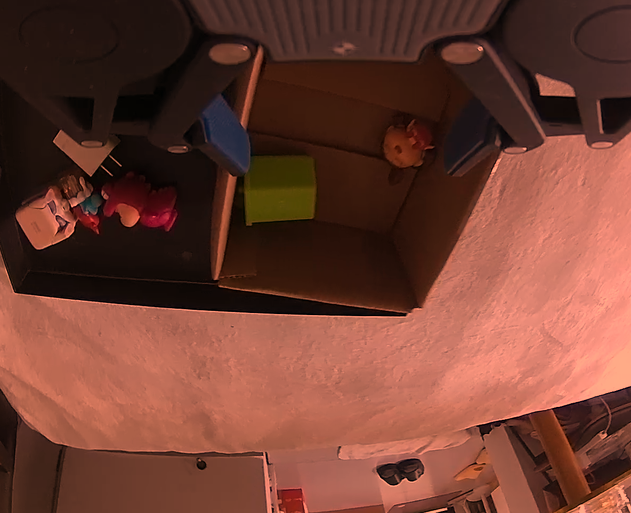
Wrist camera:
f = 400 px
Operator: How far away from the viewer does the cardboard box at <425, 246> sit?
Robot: It's roughly 289 mm from the lens.
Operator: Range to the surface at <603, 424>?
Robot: 1060 mm or so.
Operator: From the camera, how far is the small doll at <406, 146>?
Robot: About 268 mm from the camera.
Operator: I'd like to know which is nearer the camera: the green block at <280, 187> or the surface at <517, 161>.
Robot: The green block at <280, 187>, I think.
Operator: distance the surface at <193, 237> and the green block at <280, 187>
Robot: It comes to 120 mm.
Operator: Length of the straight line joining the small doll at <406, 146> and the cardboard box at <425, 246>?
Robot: approx 75 mm
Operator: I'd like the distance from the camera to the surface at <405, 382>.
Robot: 542 mm.
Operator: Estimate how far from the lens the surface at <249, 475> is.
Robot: The surface at <249, 475> sits about 1391 mm away.
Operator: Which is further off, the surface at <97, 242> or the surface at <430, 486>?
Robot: The surface at <430, 486> is further away.
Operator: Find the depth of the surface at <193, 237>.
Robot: I'd estimate 338 mm.
